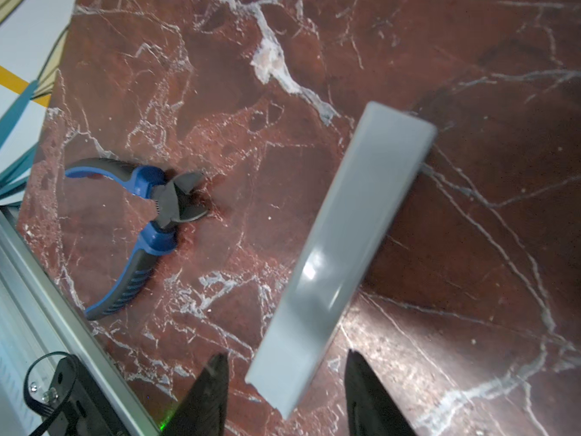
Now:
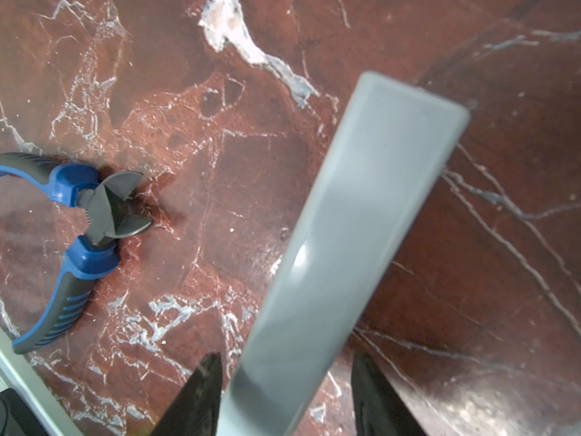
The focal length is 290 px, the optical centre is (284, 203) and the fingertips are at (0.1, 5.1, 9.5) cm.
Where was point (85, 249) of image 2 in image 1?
[155, 231]
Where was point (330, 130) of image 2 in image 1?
[347, 142]
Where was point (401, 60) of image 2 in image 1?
[400, 92]
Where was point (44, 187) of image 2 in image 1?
[125, 183]
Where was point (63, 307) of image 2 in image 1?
[132, 279]
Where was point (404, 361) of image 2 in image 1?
[402, 318]
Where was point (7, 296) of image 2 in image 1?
[77, 276]
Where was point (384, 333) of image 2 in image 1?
[387, 297]
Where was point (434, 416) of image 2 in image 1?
[425, 362]
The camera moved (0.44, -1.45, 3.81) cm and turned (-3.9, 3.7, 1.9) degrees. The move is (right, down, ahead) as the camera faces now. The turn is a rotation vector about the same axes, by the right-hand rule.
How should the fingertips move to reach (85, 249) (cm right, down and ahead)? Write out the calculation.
Same point in image 1: (155, 231)
Lens distortion: small
With the camera's turn undone = (155, 231) rotated by (3.9, -3.7, -1.9) degrees = (133, 216)
Disparity in x = 133 − 85 = 48 px
Pixels from centre = 133 − 284 = -151 px
Depth = (focal length × move right − pixels from centre × move ahead) ÷ disparity = (290 × 0.44 − (-151) × 3.81) ÷ 48 = (127.6 − (-575.31)) ÷ 48 = 702.91 ÷ 48 = 14.6 cm
Right of the camera = (x − centre x) × depth ÷ focal length = (85 − 284) × 14.6 ÷ 290 = -10.0 cm
Down from the camera = (y − centre y) × depth ÷ focal length = (249 − 203) × 14.6 ÷ 290 = 2.3 cm
Offset = (right, down, depth) − fingertips = (-10.0, 2.3, 14.6) − (0.1, 5.1, 9.5) = (-10.1, -2.8, 5.1) cm
Would the fingertips close on that exact spot? no
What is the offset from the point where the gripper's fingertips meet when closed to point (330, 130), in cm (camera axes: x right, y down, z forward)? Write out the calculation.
Same point in image 1: (347, 142)
Lens distortion: small
With the camera's turn undone = (347, 142) rotated by (3.9, -3.7, -1.9) degrees = (326, 120)
Disparity in y = 120 − 130 = -10 px
Pixels from centre = 120 − 203 = -83 px
Depth = (focal length × move down − pixels from centre × move ahead) ÷ disparity = (290 × (-1.45) − (-83) × 3.81) ÷ (-10) = (-420.5 − (-316.23)) ÷ (-10) = -104.27 ÷ (-10) = 10.4 cm
Right of the camera ≈ 1.7 cm
Down from the camera ≈ -2.4 cm
Offset = (right, down, depth) − fingertips = (1.7, -2.4, 10.4) − (0.1, 5.1, 9.5) = (1.6, -7.5, 0.9) cm
Would the fingertips close on that exact spot? no
